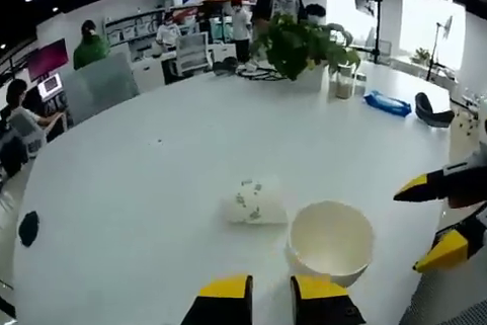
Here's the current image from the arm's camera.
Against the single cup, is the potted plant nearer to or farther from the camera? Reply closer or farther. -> farther
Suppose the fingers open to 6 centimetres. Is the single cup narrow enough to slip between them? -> no
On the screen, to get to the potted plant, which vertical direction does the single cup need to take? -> up
